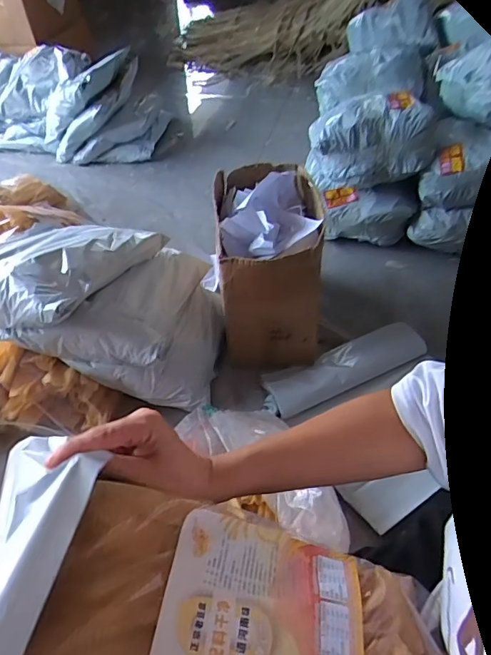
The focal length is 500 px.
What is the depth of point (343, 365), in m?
1.097
